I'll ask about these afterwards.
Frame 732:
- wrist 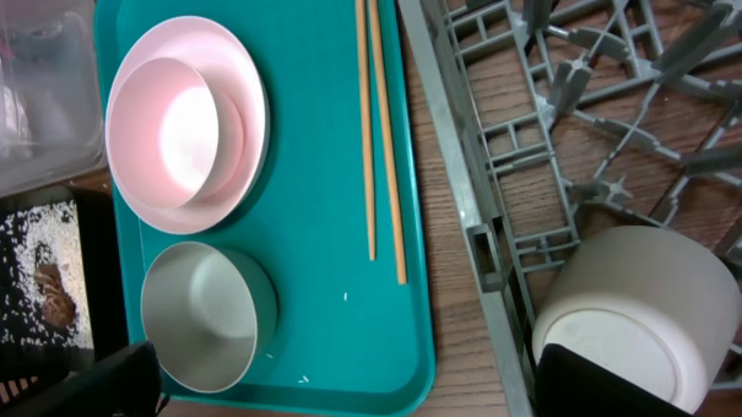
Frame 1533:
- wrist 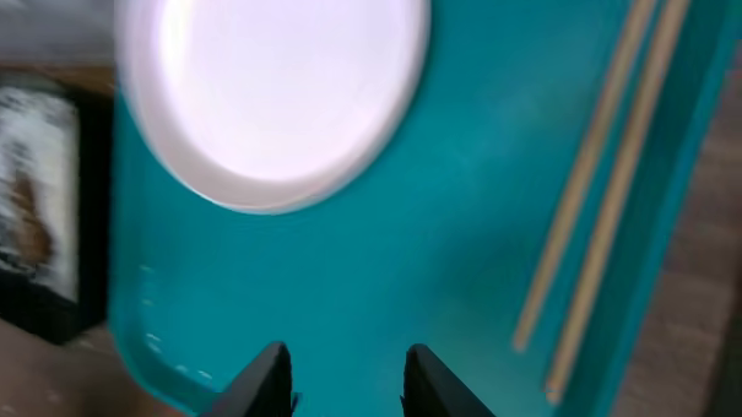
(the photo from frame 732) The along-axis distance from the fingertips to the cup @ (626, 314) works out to 1.8 inches.
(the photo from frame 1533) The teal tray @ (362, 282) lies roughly 4.9 inches from the fingertips.
